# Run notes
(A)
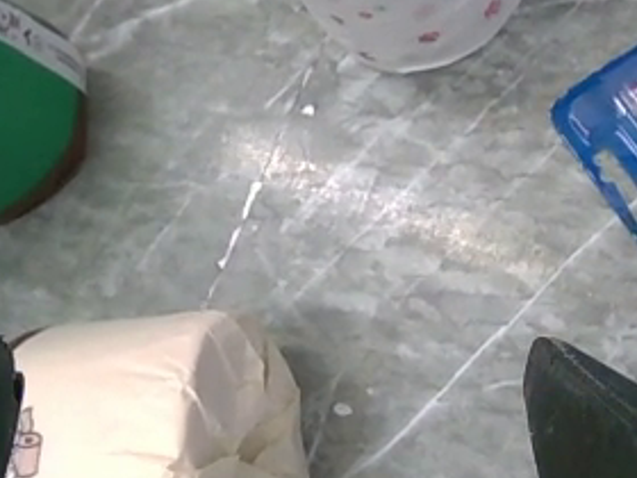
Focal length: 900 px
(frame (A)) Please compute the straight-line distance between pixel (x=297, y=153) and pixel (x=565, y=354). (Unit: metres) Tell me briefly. 0.306 meters or so.
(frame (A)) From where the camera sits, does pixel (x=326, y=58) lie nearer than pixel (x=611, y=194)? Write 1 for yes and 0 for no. 0
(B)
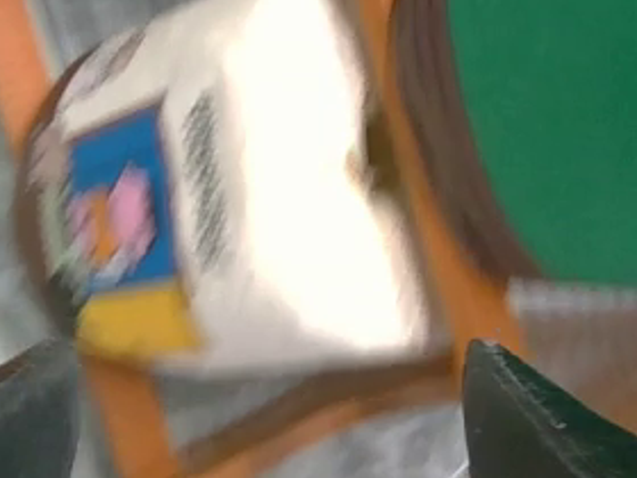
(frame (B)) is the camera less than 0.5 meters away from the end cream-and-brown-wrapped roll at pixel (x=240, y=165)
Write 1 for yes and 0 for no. 1
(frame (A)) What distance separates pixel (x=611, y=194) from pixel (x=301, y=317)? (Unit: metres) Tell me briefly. Around 0.146 meters.
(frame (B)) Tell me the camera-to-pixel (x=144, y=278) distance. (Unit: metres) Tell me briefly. It's about 0.239 meters away.
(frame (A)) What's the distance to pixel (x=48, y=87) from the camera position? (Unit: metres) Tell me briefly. The camera is 0.435 meters from pixel (x=48, y=87).
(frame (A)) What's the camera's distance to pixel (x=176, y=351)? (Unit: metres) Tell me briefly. Around 0.328 meters.
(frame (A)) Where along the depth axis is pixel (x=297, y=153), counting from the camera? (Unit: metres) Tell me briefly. Looks like 0.430 meters.
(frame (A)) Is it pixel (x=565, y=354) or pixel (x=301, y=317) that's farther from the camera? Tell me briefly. The more distant is pixel (x=301, y=317).
